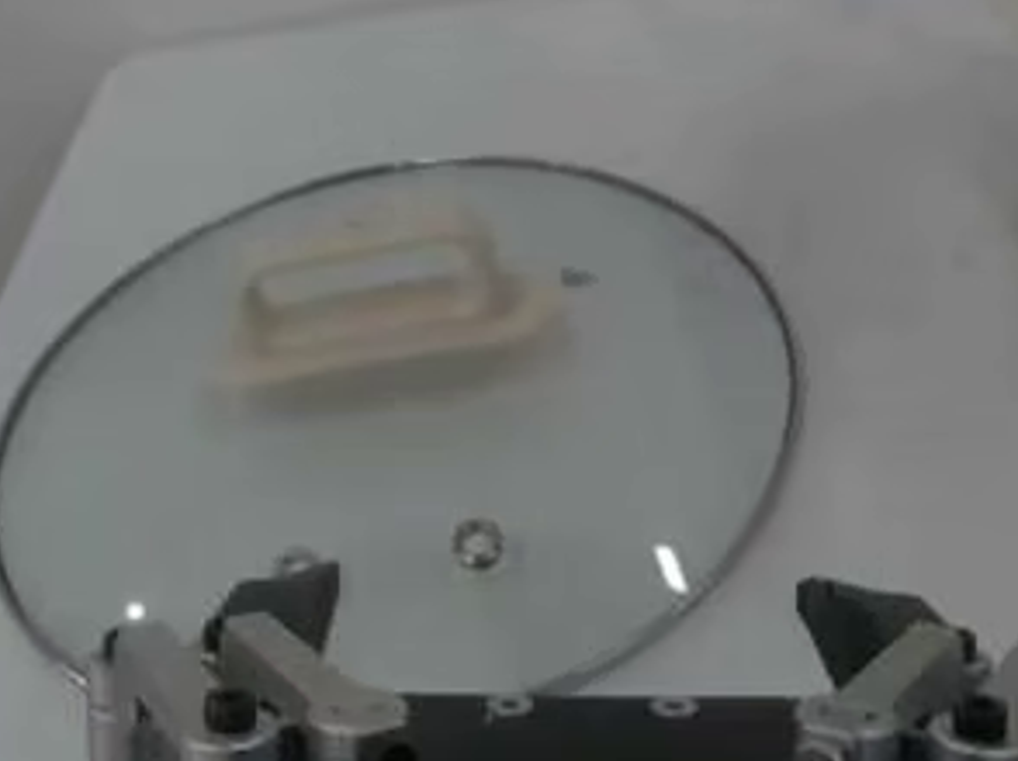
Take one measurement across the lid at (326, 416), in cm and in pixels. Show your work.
Physical size: about 27.6 cm
Opposite edges: (20, 399), (791, 442)
Apparent size = sqrt((791 - 20)^2 + (442 - 399)^2) = 772 px
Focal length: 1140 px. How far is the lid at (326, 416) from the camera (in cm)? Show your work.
Distance = focal length * physical size / apparent size = 1140 * 27.6 / 772 = 40.8 cm
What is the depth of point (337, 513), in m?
0.355
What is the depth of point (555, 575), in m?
0.326
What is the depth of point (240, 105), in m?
0.584
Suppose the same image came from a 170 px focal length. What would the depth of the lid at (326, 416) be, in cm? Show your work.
Distance = focal length * physical size / apparent size = 170 * 27.6 / 772 = 6.1 cm
